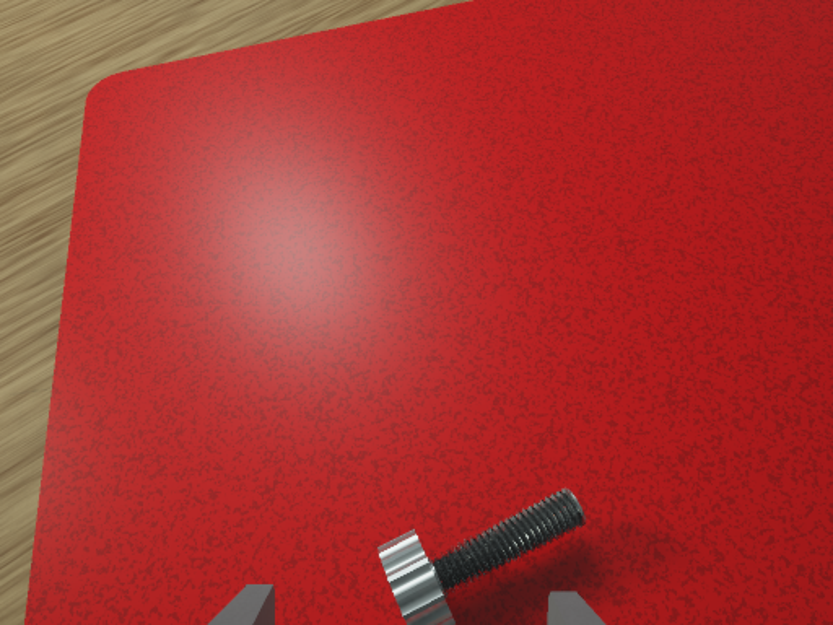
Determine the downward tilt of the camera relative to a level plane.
Around 59 degrees.

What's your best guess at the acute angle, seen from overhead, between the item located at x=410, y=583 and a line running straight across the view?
Around 25 degrees.

